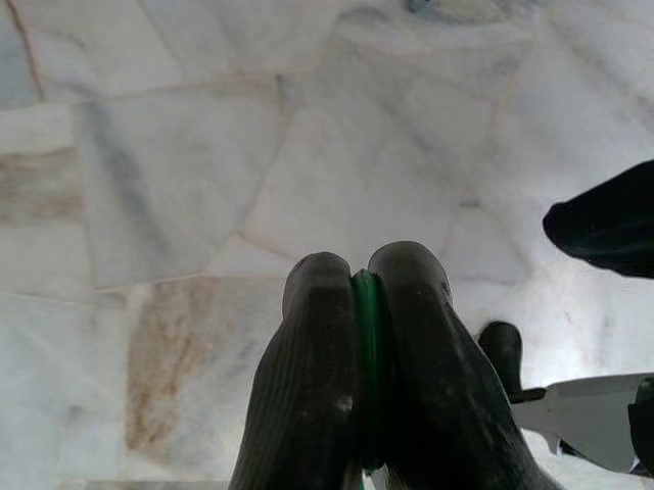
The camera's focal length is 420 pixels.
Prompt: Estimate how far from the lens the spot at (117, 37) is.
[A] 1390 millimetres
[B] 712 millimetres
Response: B

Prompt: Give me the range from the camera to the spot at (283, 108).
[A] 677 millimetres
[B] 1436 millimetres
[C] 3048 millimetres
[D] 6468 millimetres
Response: A

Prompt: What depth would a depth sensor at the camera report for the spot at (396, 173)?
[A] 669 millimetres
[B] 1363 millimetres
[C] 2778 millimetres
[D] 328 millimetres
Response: A

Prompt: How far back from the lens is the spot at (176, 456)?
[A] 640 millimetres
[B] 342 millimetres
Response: A

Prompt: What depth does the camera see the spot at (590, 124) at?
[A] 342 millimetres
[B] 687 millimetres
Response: B

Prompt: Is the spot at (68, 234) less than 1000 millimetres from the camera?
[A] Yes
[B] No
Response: A

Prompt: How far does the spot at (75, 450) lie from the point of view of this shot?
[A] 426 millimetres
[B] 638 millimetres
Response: B

